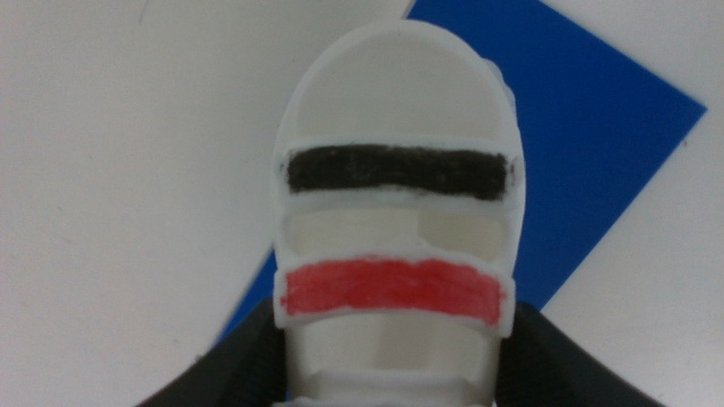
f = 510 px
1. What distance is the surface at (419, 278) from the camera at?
About 3.5 inches.
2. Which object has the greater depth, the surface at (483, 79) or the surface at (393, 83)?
Looks like the surface at (483, 79).
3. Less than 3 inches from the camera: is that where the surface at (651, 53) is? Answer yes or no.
no
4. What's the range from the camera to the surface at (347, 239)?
About 3.7 inches from the camera.
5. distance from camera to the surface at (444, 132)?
Around 3.7 inches.
